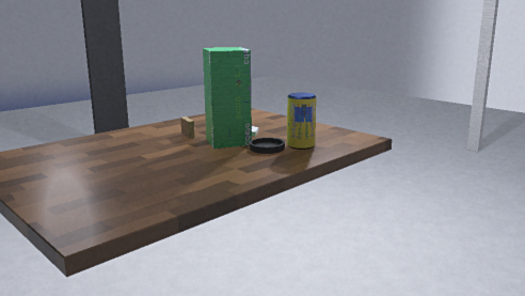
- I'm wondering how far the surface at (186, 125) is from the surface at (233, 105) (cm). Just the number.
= 17
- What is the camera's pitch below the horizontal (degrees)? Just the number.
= 17
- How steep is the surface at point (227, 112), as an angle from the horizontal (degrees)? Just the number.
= 90
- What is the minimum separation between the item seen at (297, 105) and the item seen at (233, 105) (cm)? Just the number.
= 8
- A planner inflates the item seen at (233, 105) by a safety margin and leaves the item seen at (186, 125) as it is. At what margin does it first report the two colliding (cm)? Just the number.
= 3
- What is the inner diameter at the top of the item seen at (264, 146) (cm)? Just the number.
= 7
